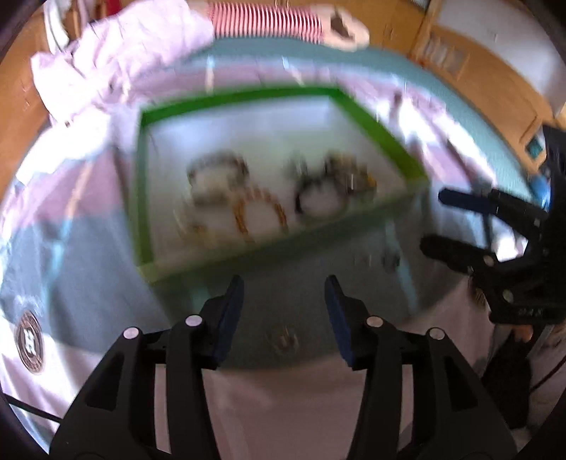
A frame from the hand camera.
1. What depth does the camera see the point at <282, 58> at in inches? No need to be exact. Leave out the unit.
19
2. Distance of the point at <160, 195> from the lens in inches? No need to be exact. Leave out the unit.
8
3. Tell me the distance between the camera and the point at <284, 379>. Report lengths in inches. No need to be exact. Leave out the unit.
6
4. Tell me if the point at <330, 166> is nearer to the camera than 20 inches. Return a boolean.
true
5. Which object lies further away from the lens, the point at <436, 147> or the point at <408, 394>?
point at <436, 147>
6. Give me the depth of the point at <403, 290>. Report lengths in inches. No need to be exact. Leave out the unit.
8
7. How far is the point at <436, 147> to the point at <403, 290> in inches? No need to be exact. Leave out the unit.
14
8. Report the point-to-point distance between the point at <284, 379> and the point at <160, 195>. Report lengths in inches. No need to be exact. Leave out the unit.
9
